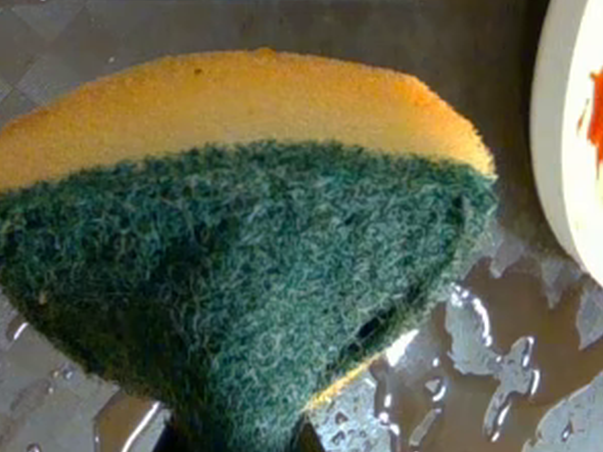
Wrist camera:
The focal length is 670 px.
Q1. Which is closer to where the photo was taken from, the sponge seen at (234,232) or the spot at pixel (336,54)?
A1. It looks like the sponge seen at (234,232) is nearer.

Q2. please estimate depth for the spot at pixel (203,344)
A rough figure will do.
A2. Maybe 7cm.

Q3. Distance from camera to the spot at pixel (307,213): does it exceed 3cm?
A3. yes

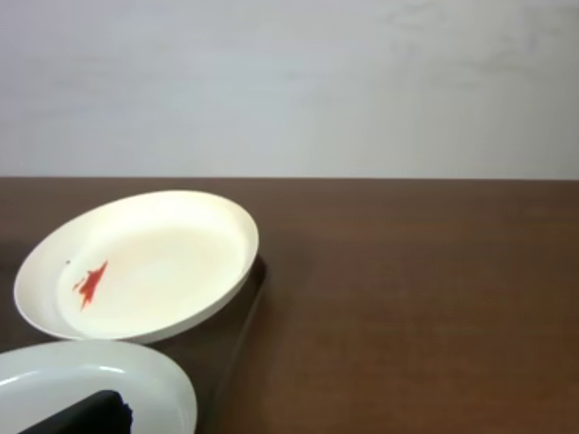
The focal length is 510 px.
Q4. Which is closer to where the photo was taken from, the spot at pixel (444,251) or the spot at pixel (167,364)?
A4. It looks like the spot at pixel (167,364) is nearer.

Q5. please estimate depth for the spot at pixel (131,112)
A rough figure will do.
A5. Maybe 65cm.

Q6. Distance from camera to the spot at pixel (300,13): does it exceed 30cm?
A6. yes

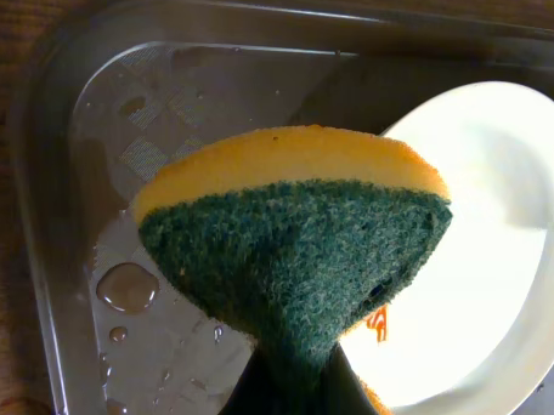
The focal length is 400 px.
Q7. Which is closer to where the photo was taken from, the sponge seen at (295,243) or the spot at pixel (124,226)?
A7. It looks like the sponge seen at (295,243) is nearer.

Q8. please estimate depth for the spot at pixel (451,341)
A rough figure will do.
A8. Maybe 22cm.

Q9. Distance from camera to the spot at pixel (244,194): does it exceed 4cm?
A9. yes

